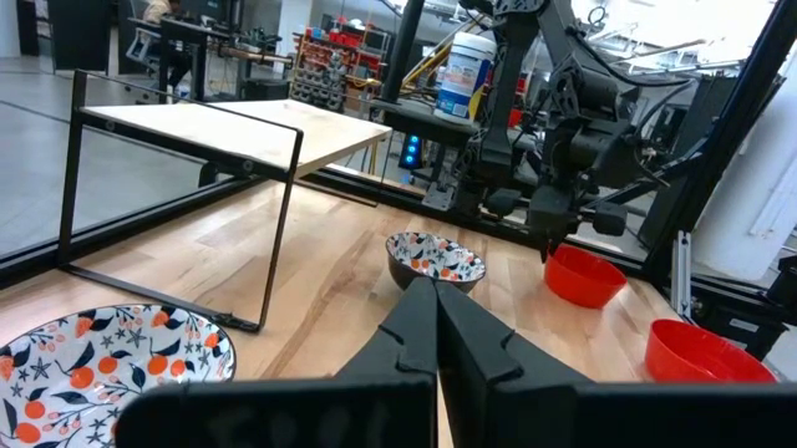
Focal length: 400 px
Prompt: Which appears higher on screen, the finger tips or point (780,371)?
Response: the finger tips

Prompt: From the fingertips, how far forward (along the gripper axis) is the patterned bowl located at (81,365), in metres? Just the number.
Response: 0.138

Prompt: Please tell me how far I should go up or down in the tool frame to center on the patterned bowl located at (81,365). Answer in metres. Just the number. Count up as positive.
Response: -0.135

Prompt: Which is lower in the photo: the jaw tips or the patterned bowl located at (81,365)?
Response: the patterned bowl located at (81,365)

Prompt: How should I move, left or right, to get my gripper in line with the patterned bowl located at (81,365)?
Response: left

